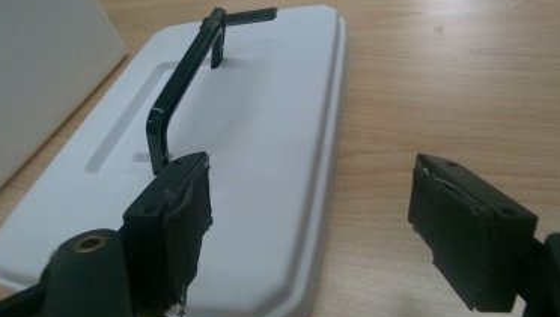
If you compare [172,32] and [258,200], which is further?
[172,32]

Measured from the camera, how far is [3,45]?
9.21 inches

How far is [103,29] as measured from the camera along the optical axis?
30.4cm

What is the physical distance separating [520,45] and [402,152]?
118 mm

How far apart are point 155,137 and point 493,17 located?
0.25 metres

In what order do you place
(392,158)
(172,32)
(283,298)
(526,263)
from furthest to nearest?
(172,32)
(392,158)
(283,298)
(526,263)

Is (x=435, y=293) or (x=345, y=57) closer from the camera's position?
(x=435, y=293)

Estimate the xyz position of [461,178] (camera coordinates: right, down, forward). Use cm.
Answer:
(4.5, 0.5, 8.0)

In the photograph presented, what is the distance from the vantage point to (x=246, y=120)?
19.1 centimetres

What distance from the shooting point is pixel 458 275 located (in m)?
0.07

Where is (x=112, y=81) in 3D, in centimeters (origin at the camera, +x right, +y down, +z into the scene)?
(-15.9, -7.3, 31.0)

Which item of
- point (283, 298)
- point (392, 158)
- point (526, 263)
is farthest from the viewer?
point (392, 158)

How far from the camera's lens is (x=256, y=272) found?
0.439 feet

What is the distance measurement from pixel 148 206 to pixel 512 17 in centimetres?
27.7

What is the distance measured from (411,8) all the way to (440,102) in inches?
4.52

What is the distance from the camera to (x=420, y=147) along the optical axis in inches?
7.15

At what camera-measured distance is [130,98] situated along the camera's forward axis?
0.775 feet

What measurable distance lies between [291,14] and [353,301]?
210mm

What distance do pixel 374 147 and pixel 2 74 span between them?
265mm

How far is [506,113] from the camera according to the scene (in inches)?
7.16

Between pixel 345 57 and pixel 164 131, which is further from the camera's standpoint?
pixel 345 57

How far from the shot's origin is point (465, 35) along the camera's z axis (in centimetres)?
23.1

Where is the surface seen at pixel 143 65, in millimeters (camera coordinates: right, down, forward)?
(-109, -75, 262)
